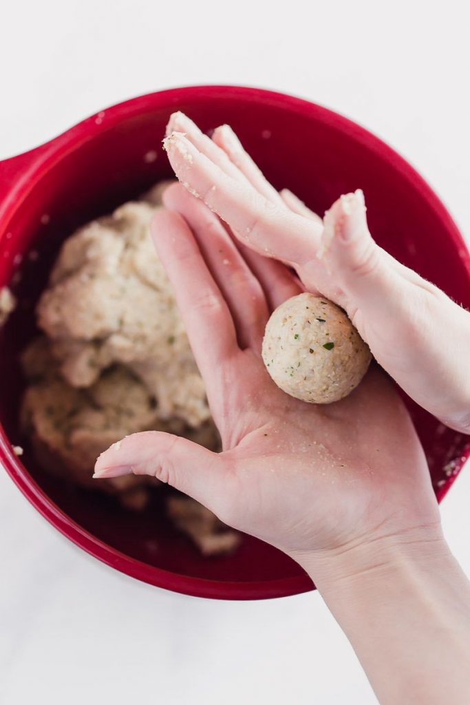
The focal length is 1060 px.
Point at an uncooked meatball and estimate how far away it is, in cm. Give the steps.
Location: (314, 350)
Endpoints: (279, 306), (348, 393)
Span in the image = √((348 − 279)² + (393 − 306)²) = 111 px
Real span ≈ 4.1 cm
Distance from the camera = focal length × real span / span in the image = 1060 × 4.1 / 111 = 39.2 cm
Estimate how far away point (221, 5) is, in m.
0.508
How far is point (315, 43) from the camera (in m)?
0.517
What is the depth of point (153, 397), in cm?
48.4
